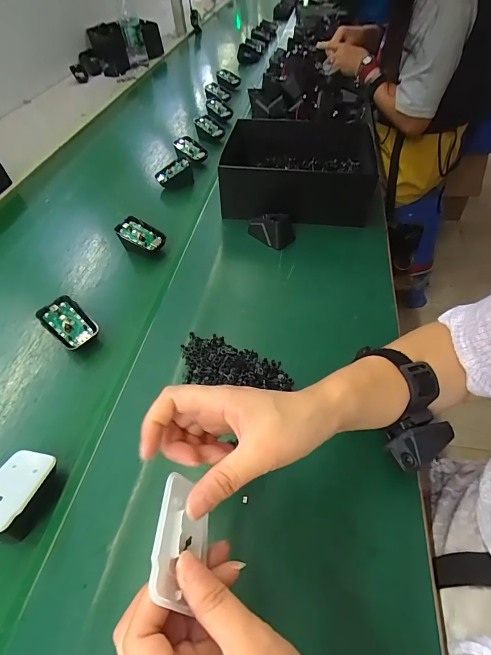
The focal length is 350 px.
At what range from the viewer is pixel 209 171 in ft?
2.297

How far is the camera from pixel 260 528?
0.933 feet

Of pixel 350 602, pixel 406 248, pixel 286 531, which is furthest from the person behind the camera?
pixel 406 248

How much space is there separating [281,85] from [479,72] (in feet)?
1.792

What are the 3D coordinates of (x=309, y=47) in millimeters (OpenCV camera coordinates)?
(190, -824, 1041)

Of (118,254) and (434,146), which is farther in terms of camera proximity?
(434,146)

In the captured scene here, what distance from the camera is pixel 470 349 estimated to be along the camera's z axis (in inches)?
11.88

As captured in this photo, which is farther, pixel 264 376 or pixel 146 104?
pixel 146 104

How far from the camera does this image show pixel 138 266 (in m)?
0.528

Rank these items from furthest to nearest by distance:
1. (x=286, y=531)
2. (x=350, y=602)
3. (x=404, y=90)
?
(x=404, y=90) → (x=286, y=531) → (x=350, y=602)

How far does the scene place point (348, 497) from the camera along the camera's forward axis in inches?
11.55

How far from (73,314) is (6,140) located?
0.740 metres

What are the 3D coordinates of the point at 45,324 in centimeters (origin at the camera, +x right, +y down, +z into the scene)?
(-23.2, -0.3, 41.0)

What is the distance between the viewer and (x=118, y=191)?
4.177 feet

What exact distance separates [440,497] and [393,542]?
111 mm

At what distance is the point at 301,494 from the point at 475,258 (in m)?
1.399

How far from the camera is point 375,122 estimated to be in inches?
36.97

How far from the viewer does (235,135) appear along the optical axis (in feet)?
2.024

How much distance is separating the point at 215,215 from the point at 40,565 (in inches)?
18.47

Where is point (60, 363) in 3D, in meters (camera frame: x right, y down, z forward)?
(-0.215, 0.042, 0.409)

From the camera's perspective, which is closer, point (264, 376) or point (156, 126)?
point (264, 376)

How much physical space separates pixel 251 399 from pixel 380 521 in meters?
0.156

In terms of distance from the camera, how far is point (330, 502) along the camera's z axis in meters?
0.293
